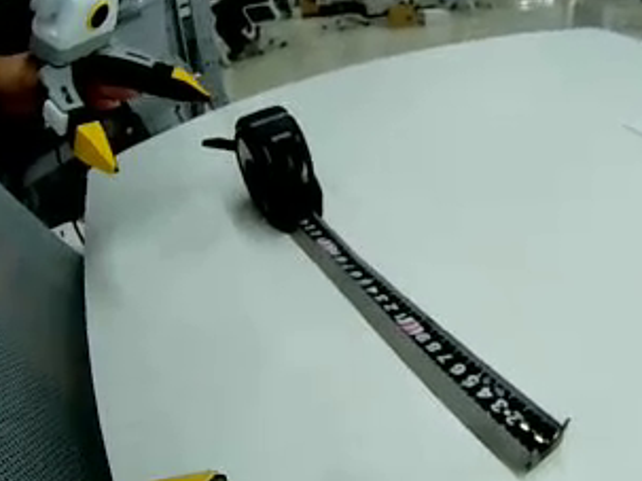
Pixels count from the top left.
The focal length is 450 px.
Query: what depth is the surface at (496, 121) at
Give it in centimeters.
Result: roughly 44.3 centimeters
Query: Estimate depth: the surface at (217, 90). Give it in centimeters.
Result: roughly 113.5 centimeters
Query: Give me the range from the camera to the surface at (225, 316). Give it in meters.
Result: roughly 0.294 meters
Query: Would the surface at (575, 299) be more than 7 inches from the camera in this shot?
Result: yep
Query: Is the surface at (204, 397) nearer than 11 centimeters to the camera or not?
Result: nope
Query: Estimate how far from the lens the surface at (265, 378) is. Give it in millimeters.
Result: roughly 243 millimeters
